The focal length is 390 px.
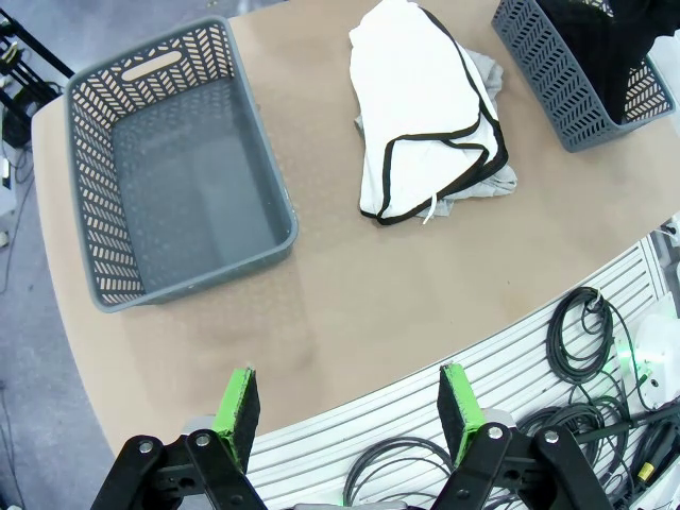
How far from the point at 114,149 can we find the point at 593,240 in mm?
737

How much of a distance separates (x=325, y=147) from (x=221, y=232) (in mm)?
177

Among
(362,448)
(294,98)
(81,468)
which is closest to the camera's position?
(294,98)

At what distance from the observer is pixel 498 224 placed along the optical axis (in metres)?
0.500

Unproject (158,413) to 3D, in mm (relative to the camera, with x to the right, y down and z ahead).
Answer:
(-234, 205, 433)

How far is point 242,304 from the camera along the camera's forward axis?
0.462 meters

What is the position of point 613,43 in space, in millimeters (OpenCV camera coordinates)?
(413, -320, 401)

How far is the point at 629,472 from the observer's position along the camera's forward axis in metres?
0.561

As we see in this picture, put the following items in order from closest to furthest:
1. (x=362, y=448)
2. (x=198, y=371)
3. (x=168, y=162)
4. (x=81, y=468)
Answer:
(x=198, y=371) → (x=168, y=162) → (x=362, y=448) → (x=81, y=468)

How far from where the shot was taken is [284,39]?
52.0cm

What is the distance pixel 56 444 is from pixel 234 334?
1.444m

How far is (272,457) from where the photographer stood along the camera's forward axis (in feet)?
1.869

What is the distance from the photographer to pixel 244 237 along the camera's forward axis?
467 millimetres

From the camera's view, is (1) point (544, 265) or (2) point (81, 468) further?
(2) point (81, 468)

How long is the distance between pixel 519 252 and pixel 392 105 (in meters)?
0.265

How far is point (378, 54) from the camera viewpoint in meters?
0.484

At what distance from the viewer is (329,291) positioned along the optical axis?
1.549 feet

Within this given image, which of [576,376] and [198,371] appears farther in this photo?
[576,376]

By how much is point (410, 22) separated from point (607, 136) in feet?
1.113

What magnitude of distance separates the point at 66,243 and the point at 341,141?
16.56 inches

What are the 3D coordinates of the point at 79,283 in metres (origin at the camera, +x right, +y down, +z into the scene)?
(-0.361, 0.037, 0.449)

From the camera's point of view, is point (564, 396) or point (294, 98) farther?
point (564, 396)

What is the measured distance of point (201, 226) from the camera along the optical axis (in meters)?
0.466
